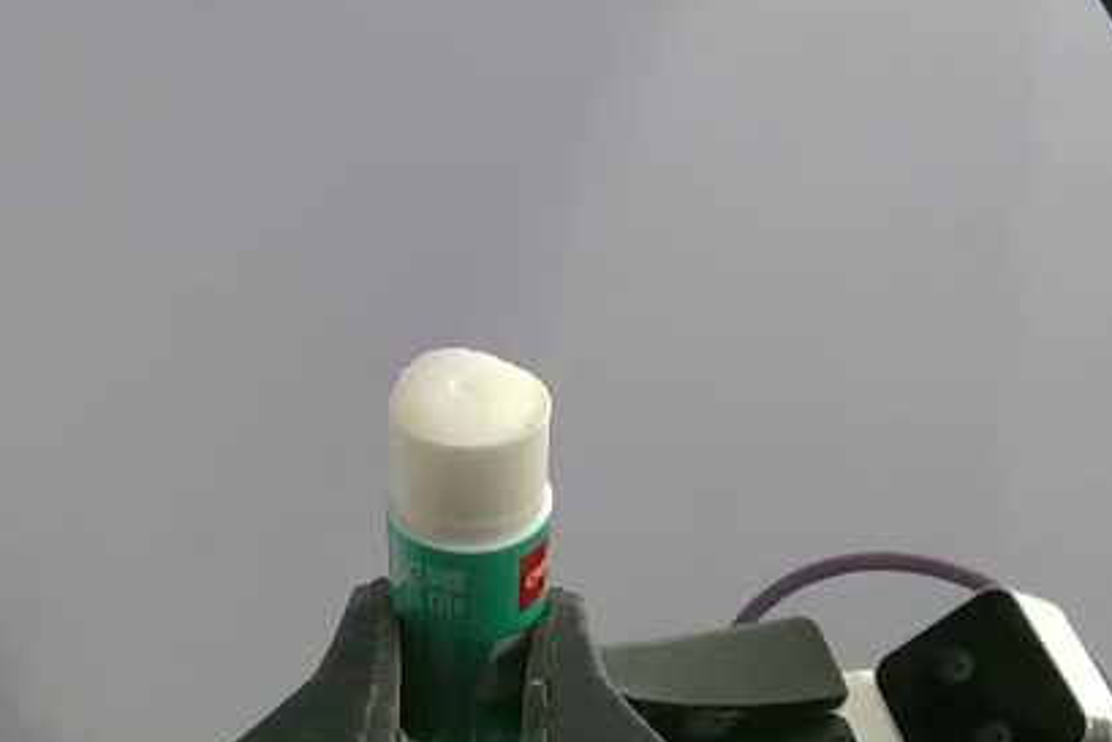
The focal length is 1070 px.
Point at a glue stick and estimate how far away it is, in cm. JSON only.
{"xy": [468, 501], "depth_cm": 11.8}
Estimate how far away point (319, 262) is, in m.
0.741
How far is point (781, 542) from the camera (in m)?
0.779
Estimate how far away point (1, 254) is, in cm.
73.3
